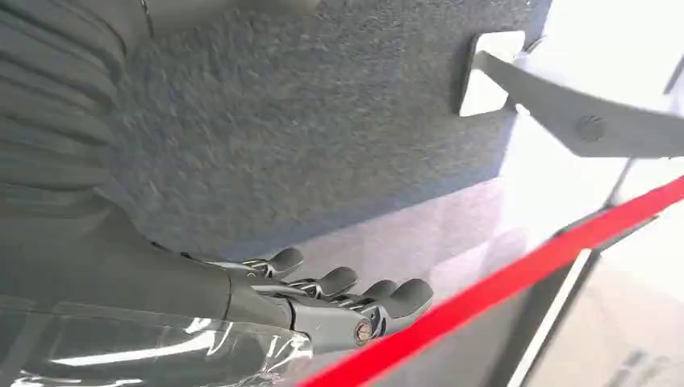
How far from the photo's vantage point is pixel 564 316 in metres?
3.139

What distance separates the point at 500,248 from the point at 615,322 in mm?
1227

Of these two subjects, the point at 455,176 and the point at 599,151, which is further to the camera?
the point at 455,176

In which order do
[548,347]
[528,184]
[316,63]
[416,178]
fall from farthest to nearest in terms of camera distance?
[548,347] > [528,184] > [416,178] > [316,63]

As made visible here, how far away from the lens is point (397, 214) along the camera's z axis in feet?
5.492

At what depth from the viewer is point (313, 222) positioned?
1394 mm

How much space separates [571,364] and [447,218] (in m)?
2.408

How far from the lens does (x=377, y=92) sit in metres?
1.278

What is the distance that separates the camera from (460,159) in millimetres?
1764

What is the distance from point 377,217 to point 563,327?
2.683 meters

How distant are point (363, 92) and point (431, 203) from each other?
0.782m

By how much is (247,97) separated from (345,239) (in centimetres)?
77.4

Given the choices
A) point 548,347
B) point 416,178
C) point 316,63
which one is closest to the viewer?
point 316,63

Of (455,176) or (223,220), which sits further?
(455,176)

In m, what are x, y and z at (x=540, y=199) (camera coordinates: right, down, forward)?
(1.417, 0.025, 2.491)

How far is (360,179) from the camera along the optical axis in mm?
1436

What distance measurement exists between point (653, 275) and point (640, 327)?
416 millimetres

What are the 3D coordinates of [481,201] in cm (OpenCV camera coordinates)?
(82.3, 3.5, 207.0)

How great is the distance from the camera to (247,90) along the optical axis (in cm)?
101.4

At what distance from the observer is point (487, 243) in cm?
236.4

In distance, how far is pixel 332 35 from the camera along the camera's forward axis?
42.59 inches

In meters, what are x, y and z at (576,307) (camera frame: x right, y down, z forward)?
(2.043, 0.977, 3.022)

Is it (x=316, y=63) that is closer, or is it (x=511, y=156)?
(x=316, y=63)
